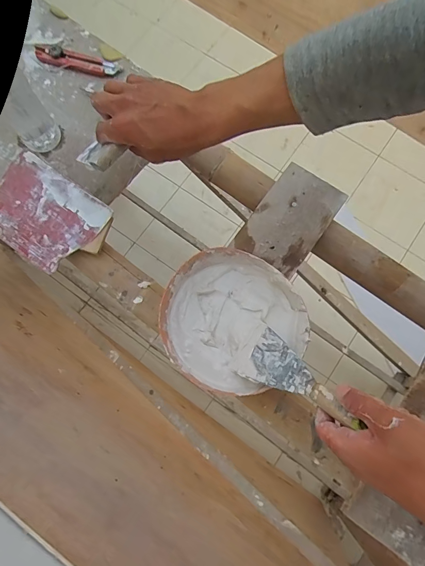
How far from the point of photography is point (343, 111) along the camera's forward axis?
305 millimetres

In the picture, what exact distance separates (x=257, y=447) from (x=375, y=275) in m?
1.152

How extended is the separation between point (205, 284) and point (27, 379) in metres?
0.686

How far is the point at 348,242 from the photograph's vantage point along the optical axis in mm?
514

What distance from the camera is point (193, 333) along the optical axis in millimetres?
458

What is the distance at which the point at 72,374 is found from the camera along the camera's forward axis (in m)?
1.083

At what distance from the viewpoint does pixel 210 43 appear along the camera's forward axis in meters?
1.917

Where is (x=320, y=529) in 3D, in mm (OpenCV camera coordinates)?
(374, 855, 1203)

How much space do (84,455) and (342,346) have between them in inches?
42.56

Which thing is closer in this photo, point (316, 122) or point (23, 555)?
point (316, 122)

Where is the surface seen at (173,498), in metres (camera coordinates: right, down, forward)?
(-0.096, 0.534, 0.859)

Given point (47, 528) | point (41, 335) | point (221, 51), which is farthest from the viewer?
point (221, 51)

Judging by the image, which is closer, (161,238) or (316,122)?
(316,122)

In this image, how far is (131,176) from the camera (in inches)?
20.98

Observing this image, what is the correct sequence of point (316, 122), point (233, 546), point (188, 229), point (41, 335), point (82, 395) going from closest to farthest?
point (316, 122), point (233, 546), point (82, 395), point (41, 335), point (188, 229)

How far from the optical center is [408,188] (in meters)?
1.839

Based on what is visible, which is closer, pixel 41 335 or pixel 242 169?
pixel 242 169

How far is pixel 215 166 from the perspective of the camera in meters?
0.549

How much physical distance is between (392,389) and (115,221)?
1.451m

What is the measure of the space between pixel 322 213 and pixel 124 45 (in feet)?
7.212

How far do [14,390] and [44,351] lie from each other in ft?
0.877

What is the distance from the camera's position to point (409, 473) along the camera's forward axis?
244 mm

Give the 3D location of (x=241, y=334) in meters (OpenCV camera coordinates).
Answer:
(0.037, 0.068, 0.454)
